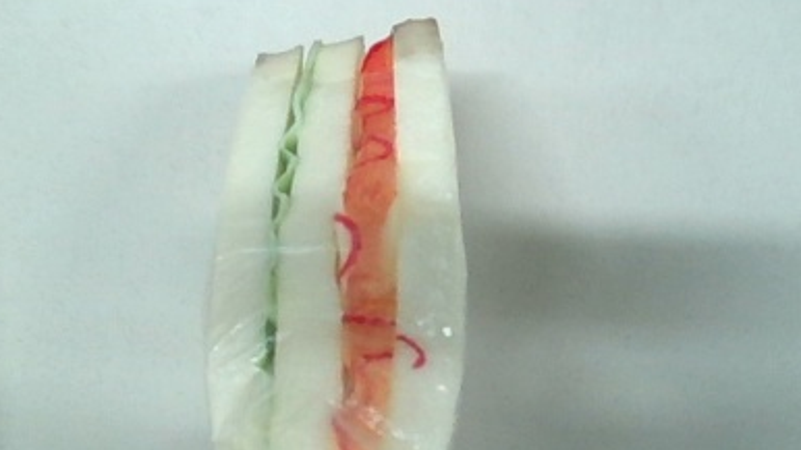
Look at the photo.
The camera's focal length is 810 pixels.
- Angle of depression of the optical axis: 79°
